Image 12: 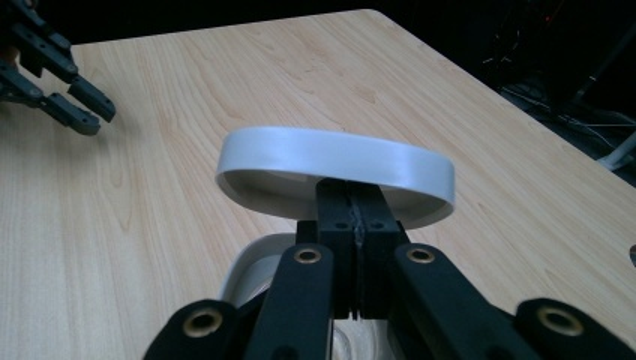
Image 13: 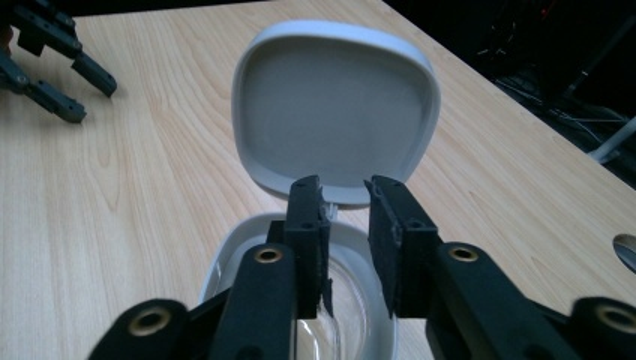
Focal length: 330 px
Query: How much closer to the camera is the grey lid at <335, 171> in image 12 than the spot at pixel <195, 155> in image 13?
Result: 21.7 centimeters
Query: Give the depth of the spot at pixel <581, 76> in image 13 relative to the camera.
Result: 166.5 centimeters
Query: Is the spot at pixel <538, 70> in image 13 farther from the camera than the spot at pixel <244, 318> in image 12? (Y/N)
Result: Y
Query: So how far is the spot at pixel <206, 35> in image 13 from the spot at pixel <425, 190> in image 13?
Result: 34.4 centimeters
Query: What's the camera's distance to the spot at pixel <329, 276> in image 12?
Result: 6.3 centimeters
